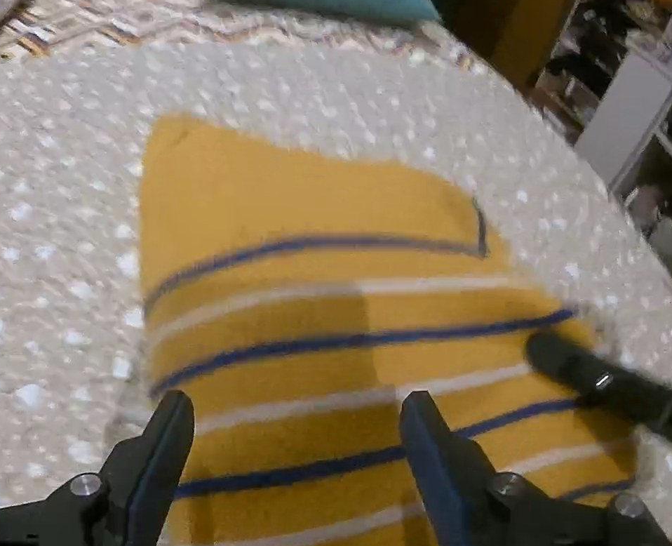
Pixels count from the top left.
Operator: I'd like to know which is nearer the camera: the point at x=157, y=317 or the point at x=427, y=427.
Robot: point at x=427, y=427
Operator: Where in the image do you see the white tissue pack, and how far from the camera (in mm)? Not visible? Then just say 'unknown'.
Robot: unknown
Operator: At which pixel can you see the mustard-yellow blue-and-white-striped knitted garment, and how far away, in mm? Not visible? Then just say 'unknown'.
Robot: x=339, y=377, 152 mm
